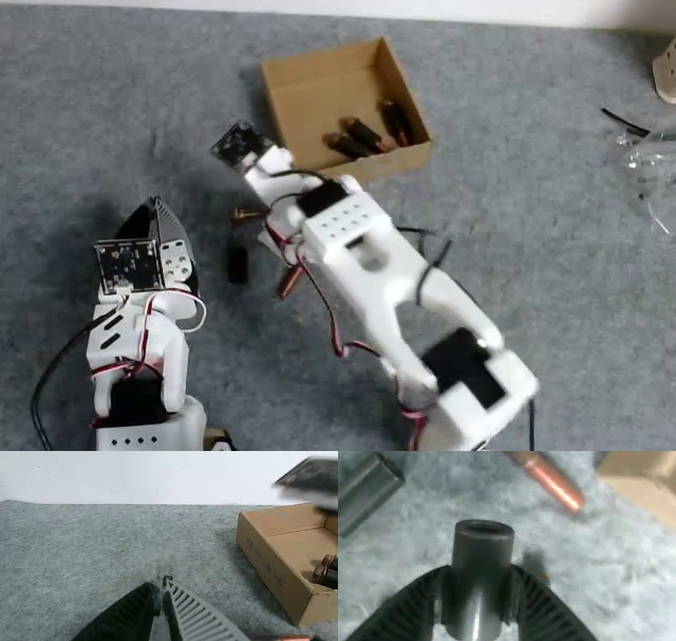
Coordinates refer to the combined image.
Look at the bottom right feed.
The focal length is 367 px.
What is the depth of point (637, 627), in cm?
17.0
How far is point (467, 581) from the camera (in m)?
0.11
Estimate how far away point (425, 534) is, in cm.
15.8
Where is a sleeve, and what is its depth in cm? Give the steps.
Location: (481, 544)
Edges: (441, 580), (509, 583)
Apparent size = √((509 − 441)² + (583 − 580)²) = 68 px
True size ≈ 2.1 cm
Distance = focal length × true size ÷ apparent size = 367 × 2.1 ÷ 68 = 11.3 cm
